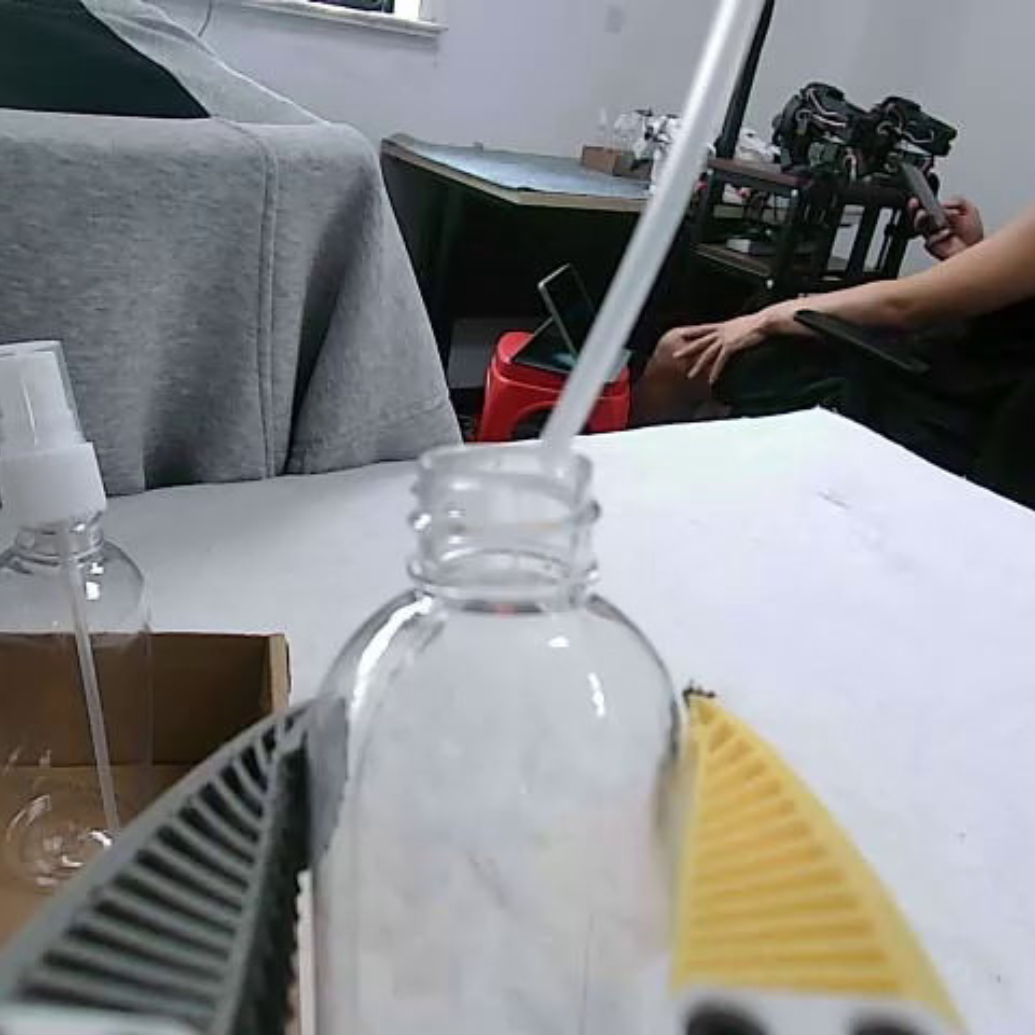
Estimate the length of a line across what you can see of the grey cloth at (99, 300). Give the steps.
Real span: about 17.3 cm
Edge pixels: (82, 117), (118, 492)
Span in pixels = sqrt((118 - 82)^2 + (492 - 117)^2) = 377 px
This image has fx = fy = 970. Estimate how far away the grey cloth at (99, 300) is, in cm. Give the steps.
Distance from the camera = focal length * real span / span in pixels = 970 * 17.3 / 377 = 44.5 cm
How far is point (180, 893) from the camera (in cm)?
8.6
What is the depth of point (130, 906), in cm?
8.4
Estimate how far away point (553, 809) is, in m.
0.098
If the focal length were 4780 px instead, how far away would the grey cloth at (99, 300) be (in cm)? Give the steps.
Distance from the camera = focal length * real span / span in pixels = 4780 * 17.3 / 377 = 219.3 cm
